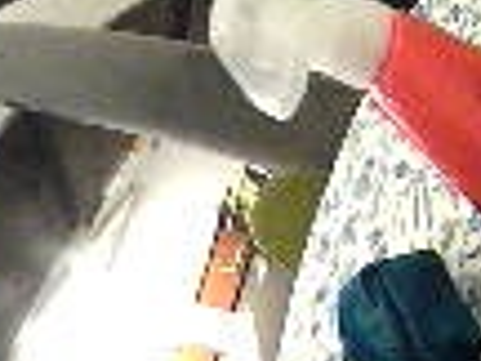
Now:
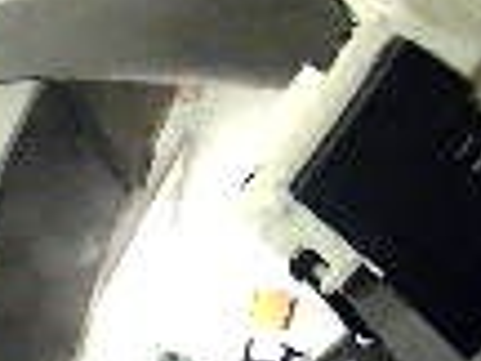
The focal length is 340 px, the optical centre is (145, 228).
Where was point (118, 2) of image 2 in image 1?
[104, 54]
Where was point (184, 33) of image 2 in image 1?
[159, 94]
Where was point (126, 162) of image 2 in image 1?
[78, 199]
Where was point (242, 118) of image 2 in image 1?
[193, 177]
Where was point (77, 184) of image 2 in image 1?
[29, 212]
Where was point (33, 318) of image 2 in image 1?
out of view
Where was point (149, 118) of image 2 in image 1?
[106, 160]
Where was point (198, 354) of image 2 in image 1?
out of view
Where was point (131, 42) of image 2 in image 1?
[109, 91]
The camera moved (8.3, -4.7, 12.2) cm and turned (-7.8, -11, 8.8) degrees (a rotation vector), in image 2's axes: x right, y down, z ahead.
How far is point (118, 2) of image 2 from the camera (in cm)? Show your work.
Match in image 1: (104, 54)
Lens distortion: too large to triangulate
Depth ≈ 160.8 cm
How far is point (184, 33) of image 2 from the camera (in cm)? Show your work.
Match in image 1: (159, 94)
Lens distortion: too large to triangulate
Depth ≈ 155.7 cm
